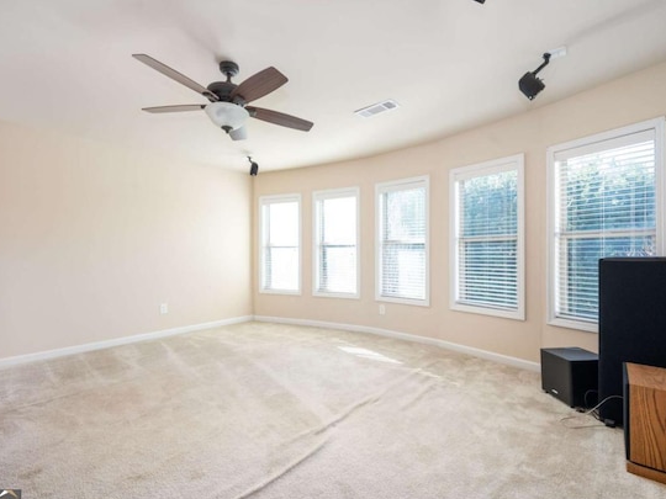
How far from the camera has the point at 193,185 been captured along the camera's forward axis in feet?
17.7

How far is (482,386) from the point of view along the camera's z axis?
300 cm

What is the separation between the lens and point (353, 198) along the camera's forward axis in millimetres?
5272

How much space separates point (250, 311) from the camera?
6.20 m

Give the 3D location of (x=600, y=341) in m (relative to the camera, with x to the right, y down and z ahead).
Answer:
(1.87, 0.65, 2.34)

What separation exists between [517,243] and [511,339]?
101cm

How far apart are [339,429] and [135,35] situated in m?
2.96

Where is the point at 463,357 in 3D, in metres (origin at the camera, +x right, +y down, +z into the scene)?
(1.47, 1.23, 3.80)

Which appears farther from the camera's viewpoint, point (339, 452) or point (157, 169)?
point (157, 169)

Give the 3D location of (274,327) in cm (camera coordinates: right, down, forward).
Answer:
(-95, 127, 556)

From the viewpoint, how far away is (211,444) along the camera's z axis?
2.15 m

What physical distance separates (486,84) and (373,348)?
3105mm

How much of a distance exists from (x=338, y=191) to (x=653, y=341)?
4069 mm

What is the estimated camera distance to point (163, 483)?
1.78m

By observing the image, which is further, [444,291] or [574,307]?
[444,291]

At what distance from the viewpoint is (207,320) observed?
554 cm

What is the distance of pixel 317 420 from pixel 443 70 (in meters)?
2.83

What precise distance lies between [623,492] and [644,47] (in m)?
2.83

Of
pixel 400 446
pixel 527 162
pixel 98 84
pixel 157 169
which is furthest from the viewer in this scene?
pixel 157 169

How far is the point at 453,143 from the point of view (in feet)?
13.5

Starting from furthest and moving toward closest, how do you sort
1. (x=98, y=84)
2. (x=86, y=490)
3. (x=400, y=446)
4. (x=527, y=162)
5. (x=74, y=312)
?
1. (x=74, y=312)
2. (x=527, y=162)
3. (x=98, y=84)
4. (x=400, y=446)
5. (x=86, y=490)

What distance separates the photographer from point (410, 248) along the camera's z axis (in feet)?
15.3

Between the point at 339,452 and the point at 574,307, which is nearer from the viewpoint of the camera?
the point at 339,452
